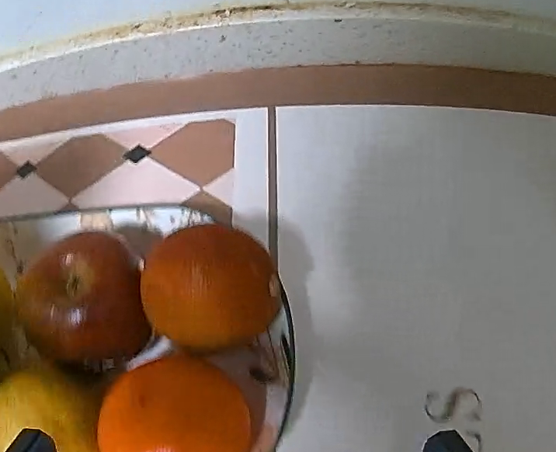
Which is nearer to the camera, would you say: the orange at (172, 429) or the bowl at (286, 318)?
The orange, by the look of it.
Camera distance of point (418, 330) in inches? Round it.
The camera is 9 inches from point (418, 330).
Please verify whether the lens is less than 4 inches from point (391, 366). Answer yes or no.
no
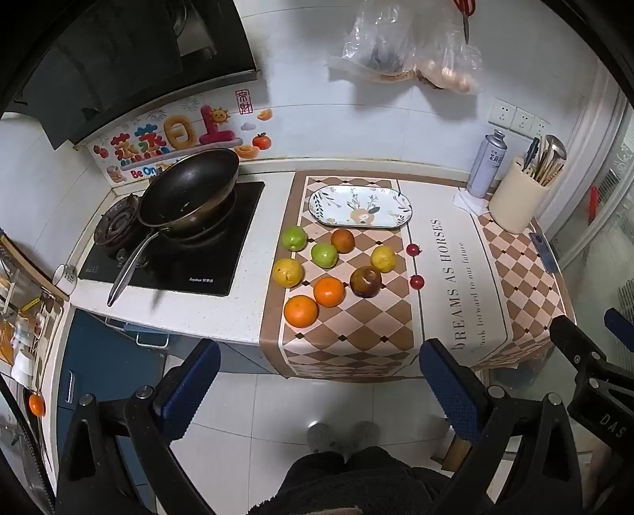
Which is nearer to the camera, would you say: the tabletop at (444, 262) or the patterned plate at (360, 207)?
The tabletop, by the look of it.
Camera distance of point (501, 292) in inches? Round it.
The camera is 19 inches from point (501, 292).
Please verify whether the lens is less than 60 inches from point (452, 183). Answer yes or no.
yes
